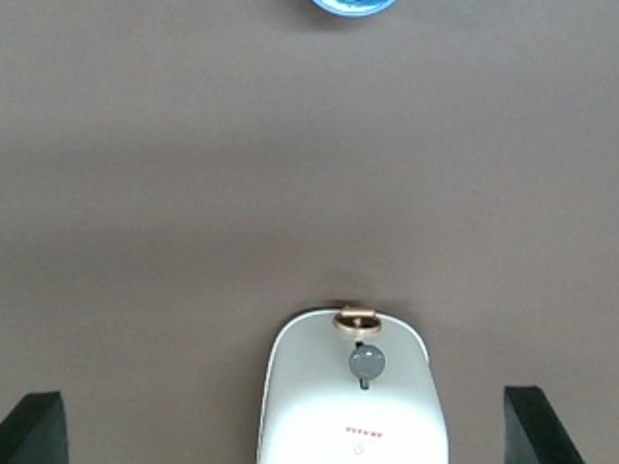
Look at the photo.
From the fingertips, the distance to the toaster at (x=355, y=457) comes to 0.362 metres.
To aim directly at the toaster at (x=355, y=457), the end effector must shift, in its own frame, down.
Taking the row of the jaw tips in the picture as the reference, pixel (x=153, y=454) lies below it.
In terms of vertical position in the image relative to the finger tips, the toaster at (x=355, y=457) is further down.
